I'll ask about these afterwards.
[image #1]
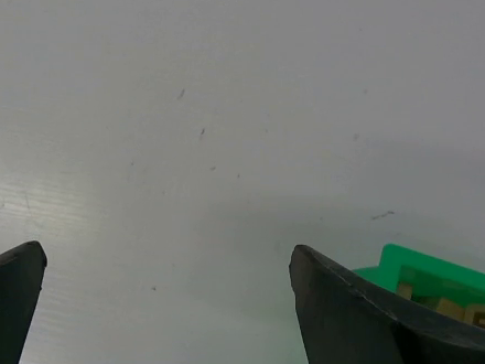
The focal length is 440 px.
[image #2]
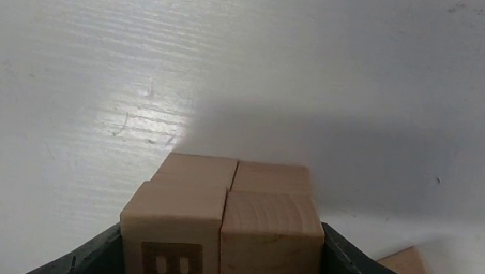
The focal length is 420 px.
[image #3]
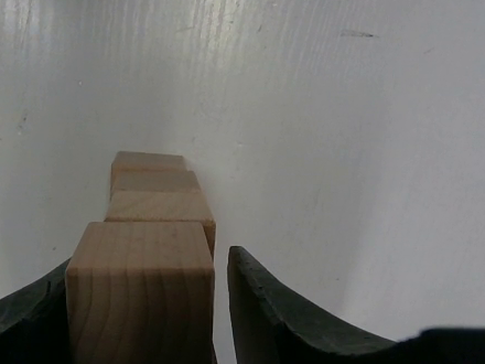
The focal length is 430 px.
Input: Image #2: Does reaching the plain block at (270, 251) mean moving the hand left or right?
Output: Right
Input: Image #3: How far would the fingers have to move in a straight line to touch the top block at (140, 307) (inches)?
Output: 2.5 inches
